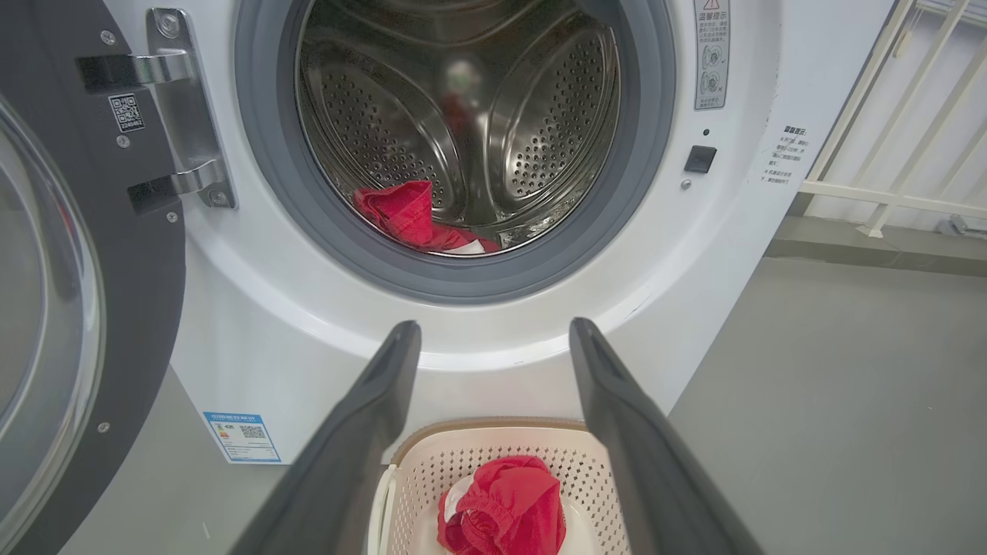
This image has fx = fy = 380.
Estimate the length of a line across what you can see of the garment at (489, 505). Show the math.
Physical span ≈ 15.1 cm
Edge pixels: (439, 505), (560, 505)
Apparent span = 560 − 439 = 121 px
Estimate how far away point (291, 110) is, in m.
0.279
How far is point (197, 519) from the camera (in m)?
0.419
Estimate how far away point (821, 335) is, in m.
0.979
